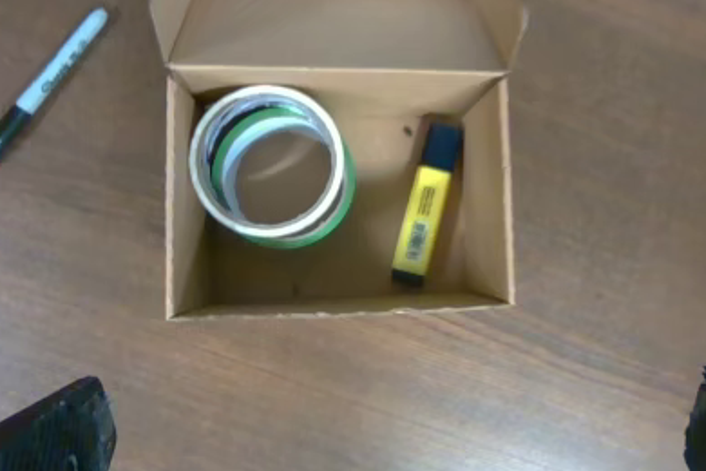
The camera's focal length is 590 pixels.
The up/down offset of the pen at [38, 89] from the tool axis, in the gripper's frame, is 3 centimeters down.
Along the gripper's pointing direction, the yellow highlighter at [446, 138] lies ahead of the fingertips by 33 centimeters.
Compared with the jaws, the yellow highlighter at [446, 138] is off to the right.
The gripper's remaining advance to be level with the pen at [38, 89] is 32 centimeters.
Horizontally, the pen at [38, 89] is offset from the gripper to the left.
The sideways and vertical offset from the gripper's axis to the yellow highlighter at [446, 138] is 3 centimeters right and 7 centimeters down.
